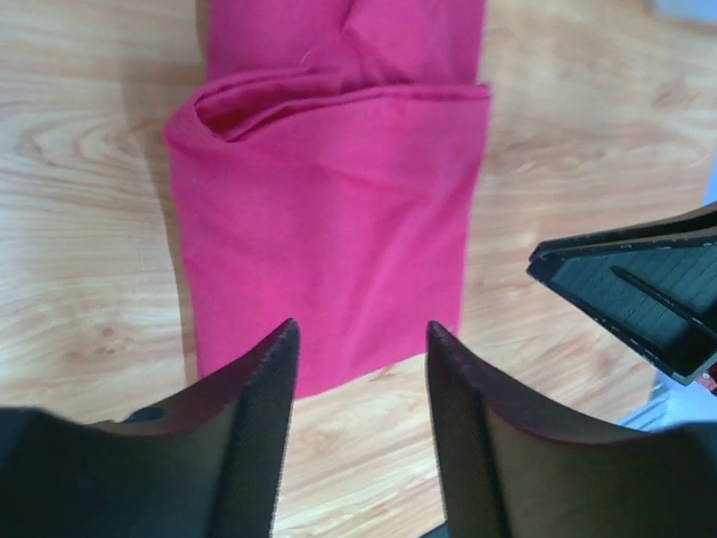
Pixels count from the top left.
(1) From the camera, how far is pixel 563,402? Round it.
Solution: 52 centimeters
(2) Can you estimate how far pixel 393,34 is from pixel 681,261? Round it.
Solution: 18 centimeters
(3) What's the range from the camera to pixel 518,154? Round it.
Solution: 36 centimeters
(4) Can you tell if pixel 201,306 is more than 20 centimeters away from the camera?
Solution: yep
